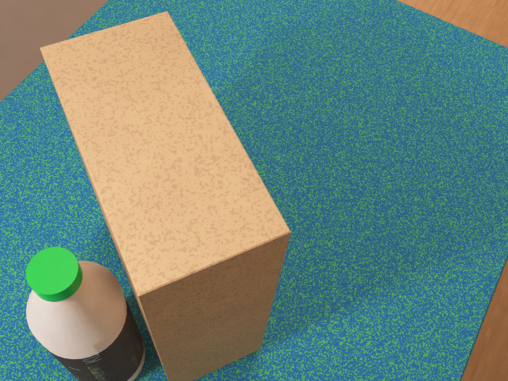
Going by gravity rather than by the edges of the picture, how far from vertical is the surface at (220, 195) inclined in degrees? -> 90
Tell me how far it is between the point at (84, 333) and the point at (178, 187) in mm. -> 126
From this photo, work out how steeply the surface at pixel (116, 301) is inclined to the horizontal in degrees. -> 65
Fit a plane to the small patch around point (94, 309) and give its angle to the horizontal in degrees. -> 65
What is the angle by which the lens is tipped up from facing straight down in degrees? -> 30
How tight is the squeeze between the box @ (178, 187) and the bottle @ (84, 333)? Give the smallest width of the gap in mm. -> 7
